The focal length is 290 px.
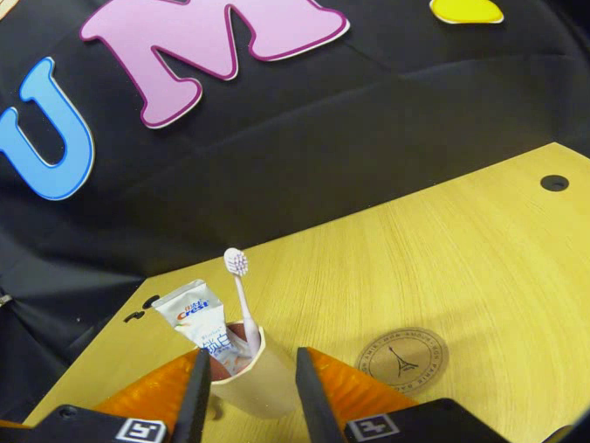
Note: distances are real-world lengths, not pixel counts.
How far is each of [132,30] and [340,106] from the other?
0.36m

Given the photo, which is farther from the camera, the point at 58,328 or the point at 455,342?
the point at 58,328

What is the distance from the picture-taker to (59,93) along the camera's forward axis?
336 millimetres

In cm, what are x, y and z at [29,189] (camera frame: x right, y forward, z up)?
(-63.1, 45.2, 10.0)

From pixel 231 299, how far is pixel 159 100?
1.300 ft

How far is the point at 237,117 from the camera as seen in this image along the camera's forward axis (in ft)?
1.32

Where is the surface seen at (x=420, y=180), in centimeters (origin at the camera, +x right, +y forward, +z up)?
(22.9, 47.0, 8.3)

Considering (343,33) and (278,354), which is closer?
(278,354)

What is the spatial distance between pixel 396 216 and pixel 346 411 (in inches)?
16.24

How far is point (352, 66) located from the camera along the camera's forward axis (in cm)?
35.2

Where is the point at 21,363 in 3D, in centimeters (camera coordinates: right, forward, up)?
(-85.8, 46.6, -54.1)

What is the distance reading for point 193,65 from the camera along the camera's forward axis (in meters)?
0.34

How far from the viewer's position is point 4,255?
52.9cm

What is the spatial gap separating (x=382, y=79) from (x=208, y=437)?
556mm

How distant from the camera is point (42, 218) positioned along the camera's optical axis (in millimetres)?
509

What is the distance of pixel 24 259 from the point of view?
568 millimetres

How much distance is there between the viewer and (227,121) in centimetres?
40.5

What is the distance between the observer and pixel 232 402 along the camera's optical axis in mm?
194

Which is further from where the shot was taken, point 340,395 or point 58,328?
point 58,328

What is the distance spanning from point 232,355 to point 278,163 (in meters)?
0.34

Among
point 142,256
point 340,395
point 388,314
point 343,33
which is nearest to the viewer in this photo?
point 340,395

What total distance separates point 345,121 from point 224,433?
18.88 inches

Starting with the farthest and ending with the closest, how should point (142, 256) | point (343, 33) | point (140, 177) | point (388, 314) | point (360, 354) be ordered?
point (142, 256) > point (140, 177) > point (343, 33) > point (388, 314) > point (360, 354)
